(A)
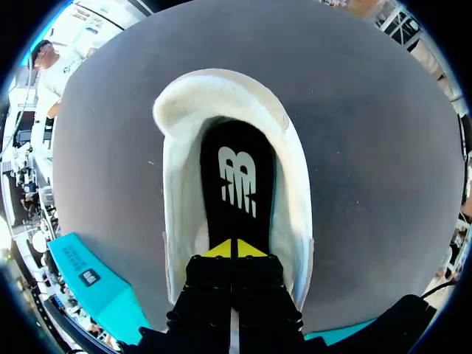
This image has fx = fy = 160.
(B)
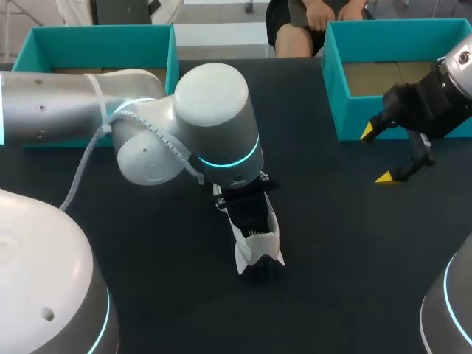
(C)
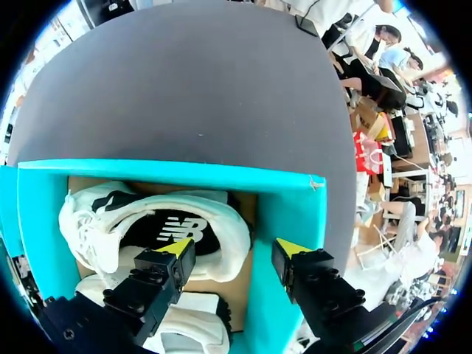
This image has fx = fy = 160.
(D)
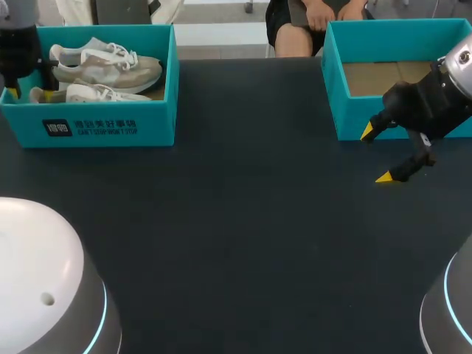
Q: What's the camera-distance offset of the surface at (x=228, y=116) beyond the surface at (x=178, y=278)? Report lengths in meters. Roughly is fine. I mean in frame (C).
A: That's about 0.15 m.
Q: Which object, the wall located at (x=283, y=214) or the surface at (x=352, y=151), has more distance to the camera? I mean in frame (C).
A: My answer is the surface at (x=352, y=151).
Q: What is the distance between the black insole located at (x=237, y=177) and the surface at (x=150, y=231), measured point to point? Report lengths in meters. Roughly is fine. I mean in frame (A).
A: Around 0.17 m.
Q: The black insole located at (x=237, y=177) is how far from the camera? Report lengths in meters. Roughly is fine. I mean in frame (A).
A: Roughly 0.12 m.
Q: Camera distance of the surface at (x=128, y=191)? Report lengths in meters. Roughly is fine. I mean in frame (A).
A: About 0.20 m.
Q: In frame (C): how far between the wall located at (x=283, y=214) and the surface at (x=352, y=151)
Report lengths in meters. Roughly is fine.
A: Just about 0.27 m.
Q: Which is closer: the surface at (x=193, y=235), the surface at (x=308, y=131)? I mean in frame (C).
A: It looks like the surface at (x=193, y=235) is nearer.
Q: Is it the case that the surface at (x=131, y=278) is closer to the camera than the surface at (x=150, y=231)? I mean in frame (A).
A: no
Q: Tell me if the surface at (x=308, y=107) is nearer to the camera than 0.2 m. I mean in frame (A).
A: yes
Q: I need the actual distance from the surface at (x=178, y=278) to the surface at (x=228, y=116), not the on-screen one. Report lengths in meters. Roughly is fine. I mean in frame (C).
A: Roughly 0.22 m in a straight line.
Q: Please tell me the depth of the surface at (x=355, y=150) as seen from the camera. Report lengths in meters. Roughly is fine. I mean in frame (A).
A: 0.13 m from the camera.
